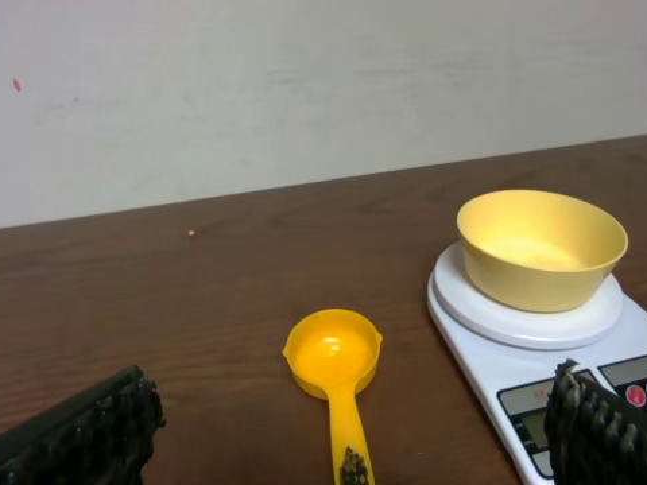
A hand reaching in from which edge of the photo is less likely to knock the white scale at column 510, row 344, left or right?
Left.
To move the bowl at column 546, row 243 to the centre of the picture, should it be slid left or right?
Left.
